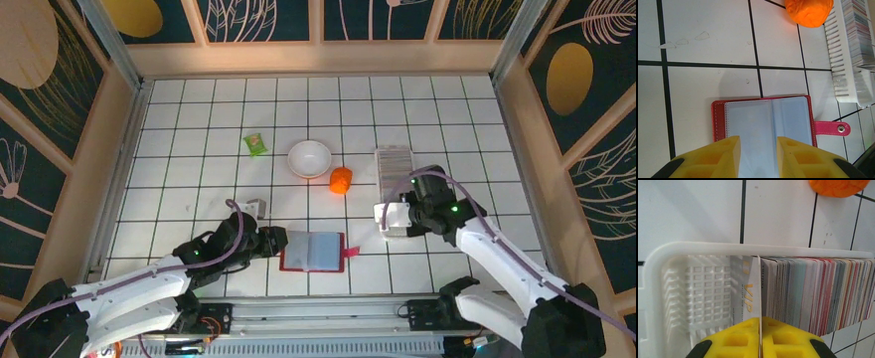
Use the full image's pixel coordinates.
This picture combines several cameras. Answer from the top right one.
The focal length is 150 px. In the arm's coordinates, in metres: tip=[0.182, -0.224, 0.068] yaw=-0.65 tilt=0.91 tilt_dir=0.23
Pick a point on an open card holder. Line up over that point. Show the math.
Open card holder: at (767, 118)
Going straight down, the gripper lands at: (719, 135)
Error right in the picture ≈ 0.058 m
Error up in the picture ≈ 0.016 m
Picture right, in the arm's axes = (cos(yaw), sin(yaw)) = (cos(-0.65), sin(-0.65)) = (0.796, -0.605)
Picture up, in the arm's axes = (-sin(yaw), cos(yaw)) = (0.605, 0.796)
Move = error right × picture right + error up × picture up = 0.058 × (0.796, -0.605) + 0.016 × (0.605, 0.796) = (0.056, -0.022) m
Target = tip + move = (0.182, -0.224) + (0.056, -0.022) = (0.238, -0.246) m
Length of the move = √(0.056² + (-0.022)²) = 0.060 m
Lined up to begin with (within 0.02 m)? 0.060 ≥ 0.02, so no
